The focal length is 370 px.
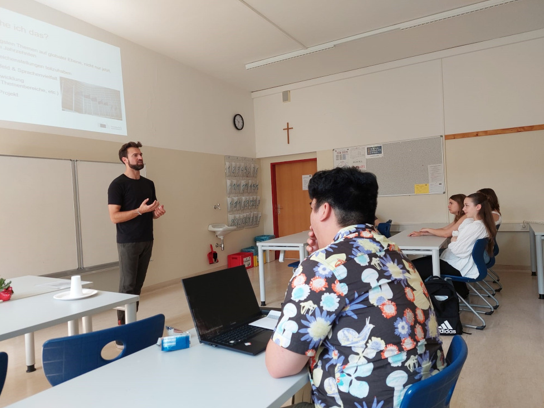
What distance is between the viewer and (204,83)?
20.4 feet

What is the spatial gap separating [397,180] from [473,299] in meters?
2.55

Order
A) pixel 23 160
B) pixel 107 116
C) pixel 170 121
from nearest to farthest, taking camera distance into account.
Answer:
pixel 23 160
pixel 107 116
pixel 170 121

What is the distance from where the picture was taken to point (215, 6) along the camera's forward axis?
4093 millimetres

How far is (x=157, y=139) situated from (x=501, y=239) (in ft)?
17.3

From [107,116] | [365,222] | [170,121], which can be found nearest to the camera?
[365,222]

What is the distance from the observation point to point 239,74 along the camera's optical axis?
6.37m

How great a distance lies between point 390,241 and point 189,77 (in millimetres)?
5493

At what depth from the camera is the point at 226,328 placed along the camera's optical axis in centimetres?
135

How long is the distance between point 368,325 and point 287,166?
6.60 m

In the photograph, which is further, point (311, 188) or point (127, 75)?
point (127, 75)

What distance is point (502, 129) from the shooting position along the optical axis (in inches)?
213

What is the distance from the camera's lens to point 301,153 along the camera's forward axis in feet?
23.3

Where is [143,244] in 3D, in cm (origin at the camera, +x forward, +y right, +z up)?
(329, -114, -36)

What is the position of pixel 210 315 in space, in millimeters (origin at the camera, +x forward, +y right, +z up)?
(1317, -220, -397)

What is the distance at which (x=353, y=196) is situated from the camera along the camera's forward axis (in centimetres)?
114

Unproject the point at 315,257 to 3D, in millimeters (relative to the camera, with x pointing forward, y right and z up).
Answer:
(1013, 120, -146)

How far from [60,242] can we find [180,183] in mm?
2091

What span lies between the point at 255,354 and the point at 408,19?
15.9ft

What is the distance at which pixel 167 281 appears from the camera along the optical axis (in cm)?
540

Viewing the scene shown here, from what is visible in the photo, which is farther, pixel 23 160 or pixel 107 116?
pixel 107 116

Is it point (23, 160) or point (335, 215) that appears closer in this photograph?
point (335, 215)

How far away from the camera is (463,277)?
3402 millimetres
